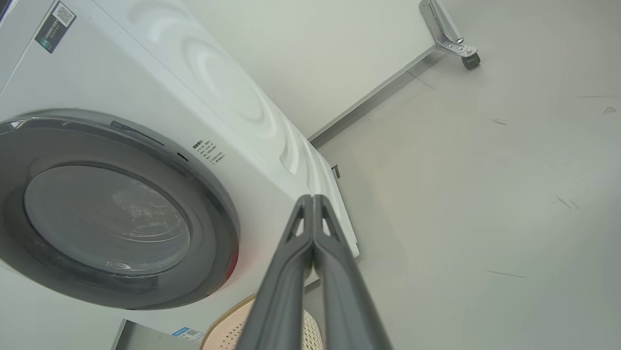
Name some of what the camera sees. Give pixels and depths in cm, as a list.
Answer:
- door (213,216): 43.6 cm

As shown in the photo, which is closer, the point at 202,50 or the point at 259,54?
the point at 202,50

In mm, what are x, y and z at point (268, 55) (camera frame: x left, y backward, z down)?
(141, -880, -387)

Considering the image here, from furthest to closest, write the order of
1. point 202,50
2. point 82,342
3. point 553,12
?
point 82,342 > point 553,12 > point 202,50

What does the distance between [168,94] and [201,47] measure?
0.951 ft

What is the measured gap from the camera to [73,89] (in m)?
0.340

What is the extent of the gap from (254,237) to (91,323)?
1.081 m

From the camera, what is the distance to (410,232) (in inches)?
23.56

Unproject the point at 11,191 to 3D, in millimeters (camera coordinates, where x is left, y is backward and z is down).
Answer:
(483, -385, 25)

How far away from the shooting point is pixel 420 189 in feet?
2.187

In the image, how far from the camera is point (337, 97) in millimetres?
992

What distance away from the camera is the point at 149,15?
1.487 feet

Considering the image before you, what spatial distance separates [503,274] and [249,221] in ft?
1.495

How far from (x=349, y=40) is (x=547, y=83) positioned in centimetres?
54.9

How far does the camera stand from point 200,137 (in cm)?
40.0

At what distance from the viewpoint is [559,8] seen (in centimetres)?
77.4

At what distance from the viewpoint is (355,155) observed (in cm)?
95.1

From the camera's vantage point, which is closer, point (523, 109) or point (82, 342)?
point (523, 109)
